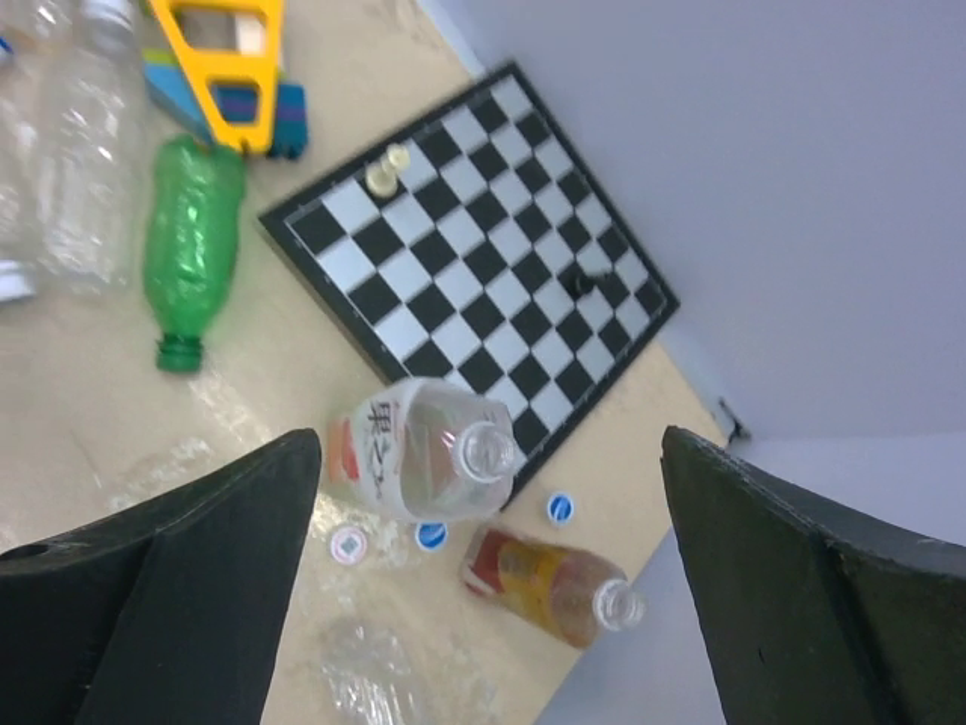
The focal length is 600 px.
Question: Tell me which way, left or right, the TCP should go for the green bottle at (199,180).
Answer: left

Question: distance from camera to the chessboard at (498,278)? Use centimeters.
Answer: 54.9 cm

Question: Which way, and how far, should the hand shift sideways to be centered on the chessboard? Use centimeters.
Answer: 0.4 cm right

